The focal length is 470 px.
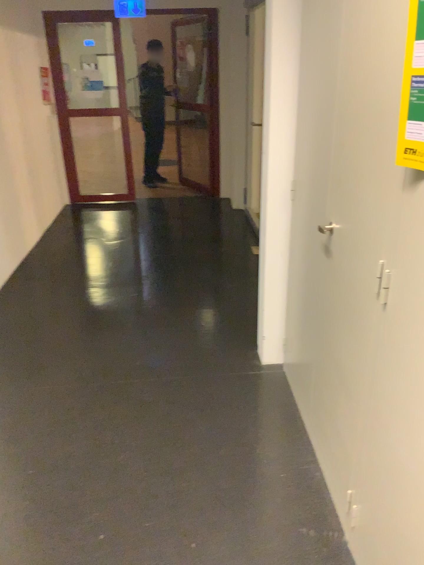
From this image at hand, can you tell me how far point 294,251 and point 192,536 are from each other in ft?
3.68

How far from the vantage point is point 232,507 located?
1.69 metres

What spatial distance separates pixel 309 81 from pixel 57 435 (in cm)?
176

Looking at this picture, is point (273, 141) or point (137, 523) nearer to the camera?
point (137, 523)

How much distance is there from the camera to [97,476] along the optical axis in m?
1.83

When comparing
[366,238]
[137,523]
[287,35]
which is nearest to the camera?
[366,238]

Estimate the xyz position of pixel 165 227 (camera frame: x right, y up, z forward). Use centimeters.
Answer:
(-47, 51, 486)

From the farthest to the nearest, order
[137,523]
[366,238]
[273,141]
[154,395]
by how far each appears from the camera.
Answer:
[154,395] > [273,141] > [137,523] > [366,238]

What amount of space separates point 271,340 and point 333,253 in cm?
98

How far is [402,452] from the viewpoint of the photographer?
41.4 inches

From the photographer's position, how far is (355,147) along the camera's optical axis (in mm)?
1345

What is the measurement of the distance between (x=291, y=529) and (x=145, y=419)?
803mm

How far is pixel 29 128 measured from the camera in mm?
4406

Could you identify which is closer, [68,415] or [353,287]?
[353,287]

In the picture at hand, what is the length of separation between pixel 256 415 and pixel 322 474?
0.43 metres

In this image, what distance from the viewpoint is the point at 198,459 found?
191cm

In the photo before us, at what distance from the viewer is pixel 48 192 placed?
4.96 m

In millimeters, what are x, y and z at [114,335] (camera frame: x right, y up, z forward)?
(-581, -357, 2834)

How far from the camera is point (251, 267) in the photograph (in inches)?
151

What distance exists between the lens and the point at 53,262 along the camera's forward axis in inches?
157

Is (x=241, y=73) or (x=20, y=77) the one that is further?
(x=241, y=73)

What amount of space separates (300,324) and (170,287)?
1.70 m

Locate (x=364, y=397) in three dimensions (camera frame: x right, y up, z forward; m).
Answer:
(0.43, -0.34, 1.32)
